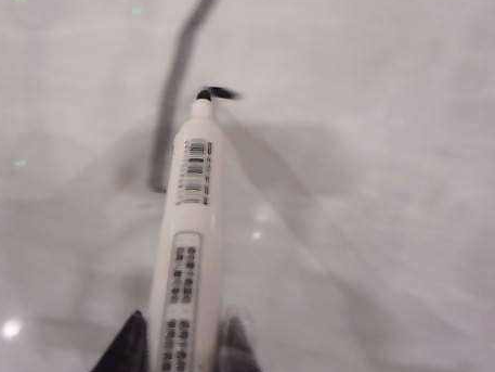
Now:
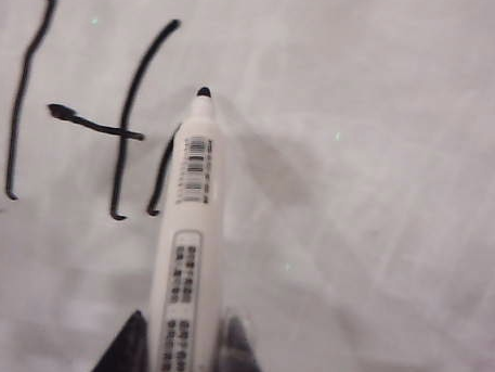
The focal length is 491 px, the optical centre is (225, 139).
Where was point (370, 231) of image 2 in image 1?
out of view
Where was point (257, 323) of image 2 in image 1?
[429, 326]
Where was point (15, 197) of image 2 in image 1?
[162, 190]
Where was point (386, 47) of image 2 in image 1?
out of view
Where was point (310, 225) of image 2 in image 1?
out of view
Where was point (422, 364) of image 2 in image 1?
out of view
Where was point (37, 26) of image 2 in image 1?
out of view
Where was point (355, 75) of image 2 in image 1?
out of view
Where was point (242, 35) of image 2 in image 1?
out of view
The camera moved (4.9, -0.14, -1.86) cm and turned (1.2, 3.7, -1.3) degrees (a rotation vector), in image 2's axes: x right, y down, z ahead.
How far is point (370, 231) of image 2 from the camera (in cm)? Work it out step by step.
Same point in image 1: out of view, so can't triangulate
Depth by eye: about 18.1 cm
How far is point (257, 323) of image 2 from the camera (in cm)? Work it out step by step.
Same point in image 1: (429, 326)
Lens distortion: small
With the camera's turn undone = (429, 326) rotated by (-1.2, -3.7, 1.3) degrees = (390, 337)
Disparity in x = 390 - 257 = 133 px
Pixels from centre = 390 - 225 = 165 px
Depth = (focal length * move right - pixels from centre * move ahead) / disparity = (491 * 4.9 - 165 * (-1.86)) / 133 = (2405.9 - (-306.9)) / 133 = 2712.8 / 133 = 20.4 cm
